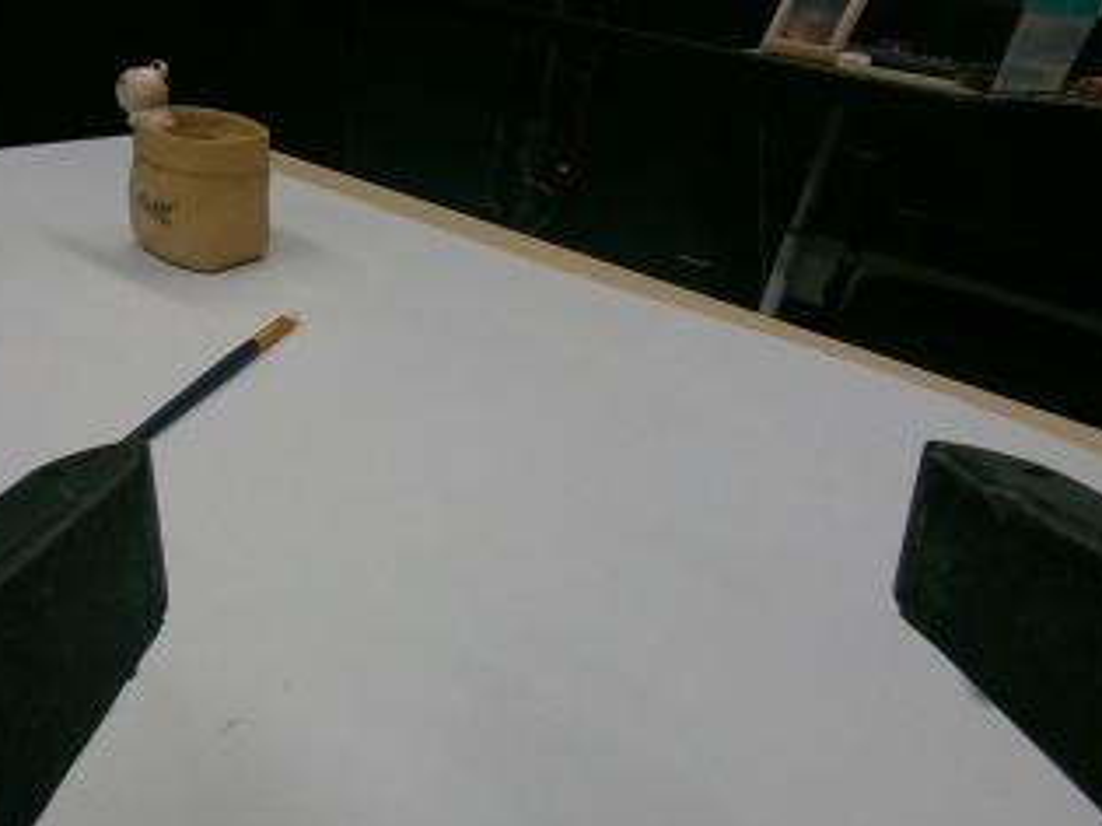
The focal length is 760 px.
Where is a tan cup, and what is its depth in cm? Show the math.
Pixel: (201, 166)
Endpoints: (131, 189), (267, 189)
Size in pixels = 267 - 131 = 136 px
True size: about 7.7 cm
Distance from the camera = focal length * true size / size in pixels = 760 * 7.7 / 136 = 43.0 cm
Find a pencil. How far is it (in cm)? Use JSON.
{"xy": [281, 323], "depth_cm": 38.7}
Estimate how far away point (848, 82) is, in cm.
108.0
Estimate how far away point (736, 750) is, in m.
0.21
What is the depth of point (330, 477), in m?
0.30
